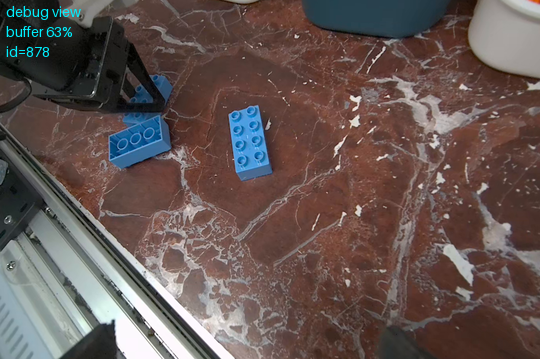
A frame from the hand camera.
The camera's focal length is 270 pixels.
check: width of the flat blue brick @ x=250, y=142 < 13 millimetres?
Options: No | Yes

No

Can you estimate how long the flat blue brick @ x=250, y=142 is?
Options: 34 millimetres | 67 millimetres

67 millimetres

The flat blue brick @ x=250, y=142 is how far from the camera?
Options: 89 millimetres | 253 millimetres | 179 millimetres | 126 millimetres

253 millimetres

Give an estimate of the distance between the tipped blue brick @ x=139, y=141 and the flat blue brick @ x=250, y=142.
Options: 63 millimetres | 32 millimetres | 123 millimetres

123 millimetres

